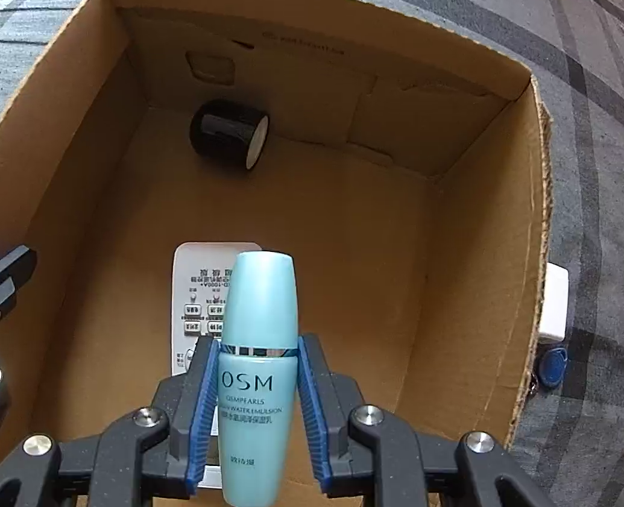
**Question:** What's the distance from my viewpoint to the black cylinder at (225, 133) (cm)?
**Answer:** 19.5 cm

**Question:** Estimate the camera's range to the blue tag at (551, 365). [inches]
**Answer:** 8.7 in

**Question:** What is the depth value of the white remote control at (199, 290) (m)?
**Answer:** 0.180 m

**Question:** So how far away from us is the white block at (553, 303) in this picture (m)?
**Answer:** 0.210 m

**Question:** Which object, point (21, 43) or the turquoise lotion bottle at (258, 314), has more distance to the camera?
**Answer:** Point (21, 43)

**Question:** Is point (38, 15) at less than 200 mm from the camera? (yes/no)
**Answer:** No

